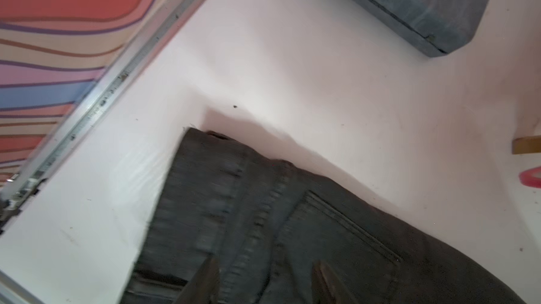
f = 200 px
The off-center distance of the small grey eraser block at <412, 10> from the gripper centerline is 4.7 inches right.
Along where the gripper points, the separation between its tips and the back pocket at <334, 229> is 3.1 inches.
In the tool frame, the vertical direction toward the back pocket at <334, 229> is down.
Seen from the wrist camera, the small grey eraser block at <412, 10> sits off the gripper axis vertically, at 4.5 inches up.
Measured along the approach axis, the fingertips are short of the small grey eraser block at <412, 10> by 5.2 inches.
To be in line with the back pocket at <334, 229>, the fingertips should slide 2.6 inches right.
